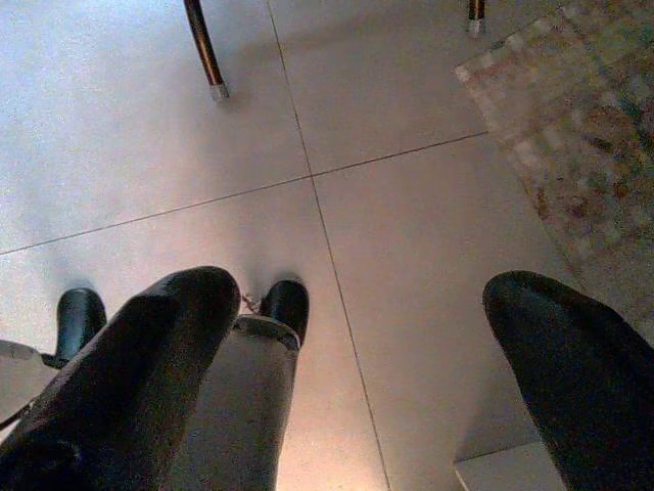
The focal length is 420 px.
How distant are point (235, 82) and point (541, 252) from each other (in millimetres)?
537

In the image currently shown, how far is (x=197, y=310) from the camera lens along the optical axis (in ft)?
0.268

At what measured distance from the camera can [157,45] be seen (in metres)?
0.622

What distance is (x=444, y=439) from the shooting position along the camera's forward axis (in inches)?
24.34

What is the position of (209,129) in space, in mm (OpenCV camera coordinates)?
(-176, -167, 619)

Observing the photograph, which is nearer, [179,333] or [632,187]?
[179,333]

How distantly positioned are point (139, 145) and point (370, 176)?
35.0 centimetres

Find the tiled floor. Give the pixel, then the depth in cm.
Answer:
[387, 255], 62.1 cm

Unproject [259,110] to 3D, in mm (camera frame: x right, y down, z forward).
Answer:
(-102, -195, 620)

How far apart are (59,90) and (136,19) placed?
0.158 metres

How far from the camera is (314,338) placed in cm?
62.0

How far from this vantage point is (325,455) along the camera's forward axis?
0.620 m

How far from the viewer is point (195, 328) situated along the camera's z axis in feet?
0.261

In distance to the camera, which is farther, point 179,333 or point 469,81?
point 469,81

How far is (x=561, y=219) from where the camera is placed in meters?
0.647

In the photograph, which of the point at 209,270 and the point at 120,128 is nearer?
the point at 209,270

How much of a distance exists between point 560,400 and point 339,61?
2.049 ft

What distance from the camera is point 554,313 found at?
0.251 ft
